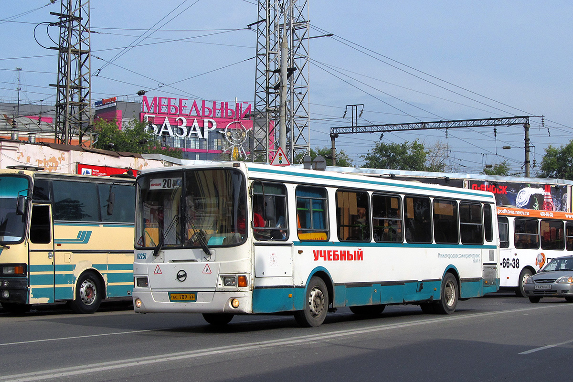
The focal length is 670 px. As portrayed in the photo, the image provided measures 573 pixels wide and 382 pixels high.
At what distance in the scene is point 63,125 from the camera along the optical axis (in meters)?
36.1

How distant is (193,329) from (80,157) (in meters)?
15.2

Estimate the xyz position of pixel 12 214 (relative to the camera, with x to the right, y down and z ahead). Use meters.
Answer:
(-6.20, 0.54, 15.12)

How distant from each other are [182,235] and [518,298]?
17.1 metres

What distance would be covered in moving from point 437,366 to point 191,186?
4.83m

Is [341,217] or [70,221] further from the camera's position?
[70,221]

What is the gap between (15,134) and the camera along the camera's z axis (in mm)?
34625

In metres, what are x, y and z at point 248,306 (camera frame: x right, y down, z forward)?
(-0.59, 1.77, 10.21)

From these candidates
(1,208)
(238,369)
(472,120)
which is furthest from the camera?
(472,120)

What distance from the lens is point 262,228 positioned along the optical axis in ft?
35.1

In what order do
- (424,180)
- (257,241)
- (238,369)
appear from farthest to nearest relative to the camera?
(424,180)
(257,241)
(238,369)

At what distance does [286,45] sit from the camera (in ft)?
75.0

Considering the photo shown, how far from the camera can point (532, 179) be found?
44750 millimetres

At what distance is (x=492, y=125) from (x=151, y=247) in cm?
4456

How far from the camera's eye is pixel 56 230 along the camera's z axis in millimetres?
15773

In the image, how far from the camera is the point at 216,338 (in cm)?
1016

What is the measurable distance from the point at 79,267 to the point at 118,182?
2425mm

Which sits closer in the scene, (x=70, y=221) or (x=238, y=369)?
(x=238, y=369)

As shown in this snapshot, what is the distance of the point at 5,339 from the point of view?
10328mm

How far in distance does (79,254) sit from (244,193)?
24.3 feet

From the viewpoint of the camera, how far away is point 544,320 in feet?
46.2

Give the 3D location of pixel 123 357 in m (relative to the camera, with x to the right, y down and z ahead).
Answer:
(-2.00, 2.04, 8.19)

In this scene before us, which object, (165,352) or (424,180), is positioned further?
(424,180)
